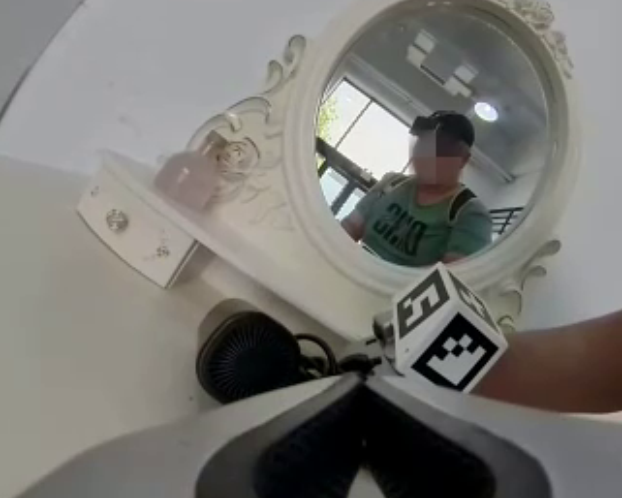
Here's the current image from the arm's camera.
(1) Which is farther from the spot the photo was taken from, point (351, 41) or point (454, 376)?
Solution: point (351, 41)
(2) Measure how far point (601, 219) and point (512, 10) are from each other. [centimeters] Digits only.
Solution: 49.0
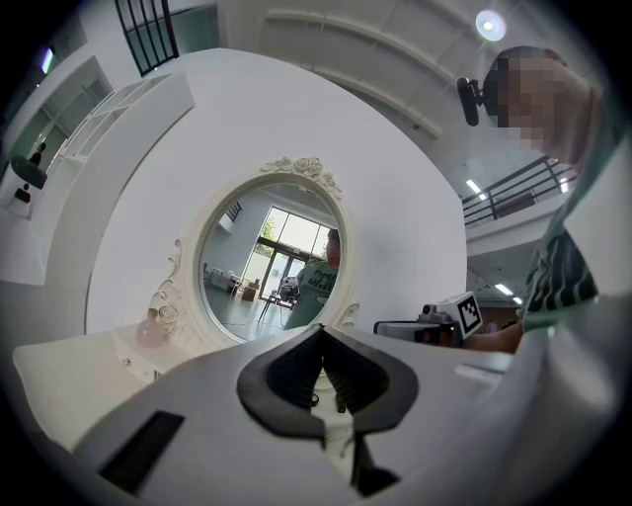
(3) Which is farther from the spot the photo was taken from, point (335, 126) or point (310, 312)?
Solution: point (335, 126)
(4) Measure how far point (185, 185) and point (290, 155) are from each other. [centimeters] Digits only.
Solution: 40.6
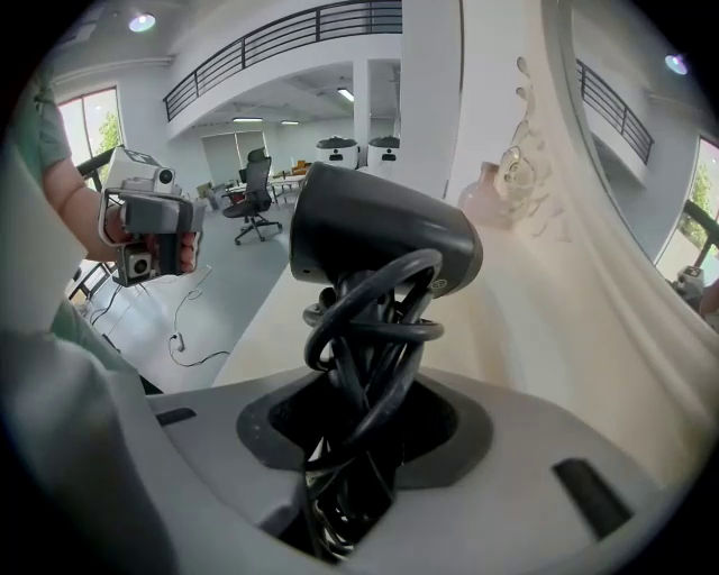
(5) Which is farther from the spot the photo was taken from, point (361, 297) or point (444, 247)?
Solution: point (444, 247)
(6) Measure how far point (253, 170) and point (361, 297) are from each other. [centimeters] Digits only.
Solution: 265.7
